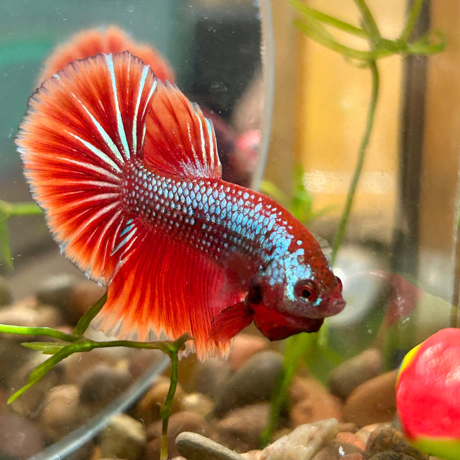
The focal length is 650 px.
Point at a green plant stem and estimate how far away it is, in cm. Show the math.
Location: (359, 160)
Edge pixels: (333, 262), (376, 63)
Apparent span = √((376 − 333)² + (262 − 63)²) = 204 px
Actual span ≈ 3.0 cm
Depth = focal length × actual span / apparent span = 650 × 3.0 / 204 = 9.6 cm
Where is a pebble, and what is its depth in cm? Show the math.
Location: (250, 382)
Edge pixels: (214, 413), (282, 354)
Apparent span = √((282 − 214)² + (413 − 354)²) = 90 px
Actual span ≈ 1.3 cm
Depth = focal length × actual span / apparent span = 650 × 1.3 / 90 = 9.4 cm
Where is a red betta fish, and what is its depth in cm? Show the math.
Location: (165, 213)
Edge pixels: (38, 91), (289, 335)
Apparent span = √((289 − 38)² + (335 − 91)²) = 350 px
Actual span ≈ 4.1 cm
Depth = focal length × actual span / apparent span = 650 × 4.1 / 350 = 7.6 cm
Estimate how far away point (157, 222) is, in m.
0.075
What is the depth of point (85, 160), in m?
0.077
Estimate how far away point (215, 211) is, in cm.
7.2
